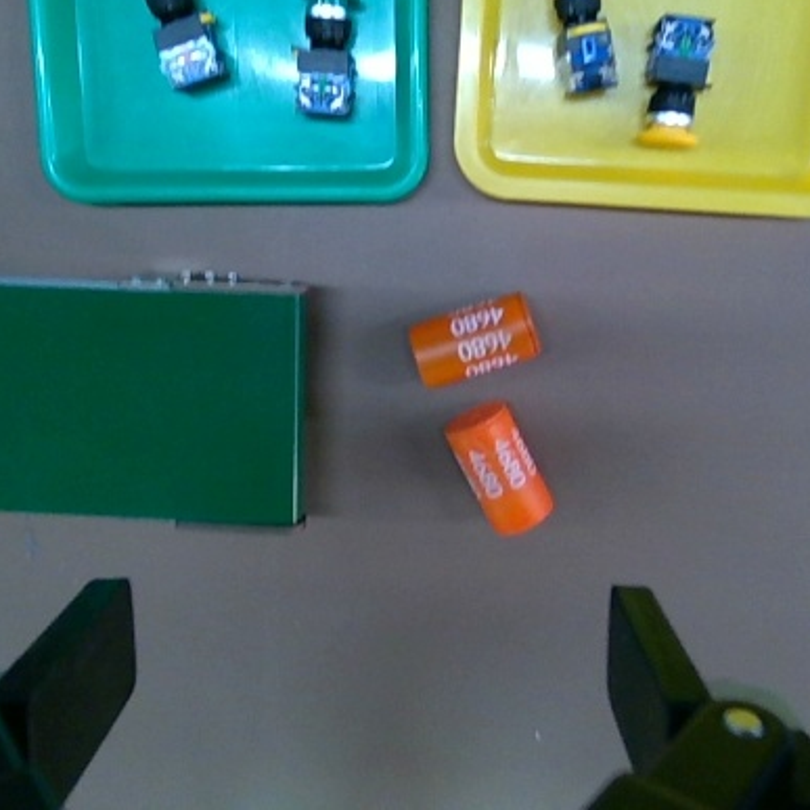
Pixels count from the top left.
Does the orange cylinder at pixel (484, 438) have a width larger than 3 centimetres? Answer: Yes
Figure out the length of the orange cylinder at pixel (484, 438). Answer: 8.9 centimetres
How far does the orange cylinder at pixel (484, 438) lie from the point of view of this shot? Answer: 53.4 centimetres
